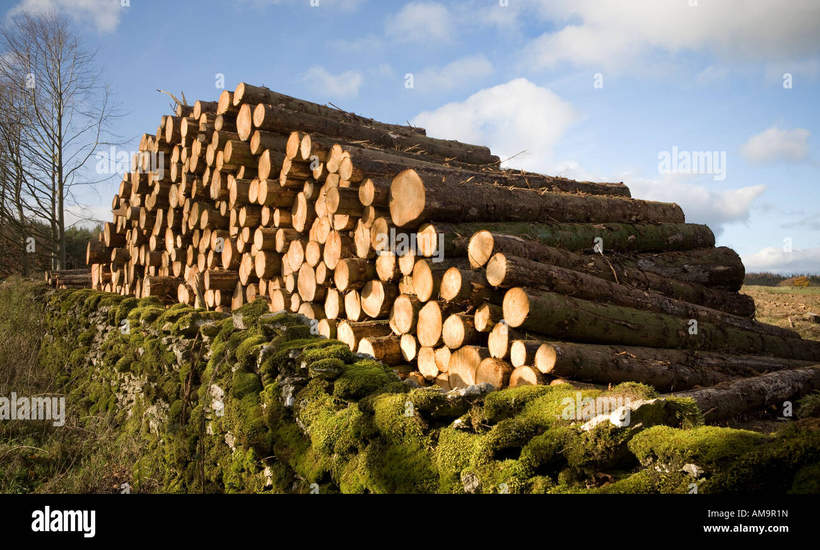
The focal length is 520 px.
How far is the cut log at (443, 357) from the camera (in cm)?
511.7
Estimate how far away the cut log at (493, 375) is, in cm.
449.2
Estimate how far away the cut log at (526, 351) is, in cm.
437.5
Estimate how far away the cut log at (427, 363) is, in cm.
531.6
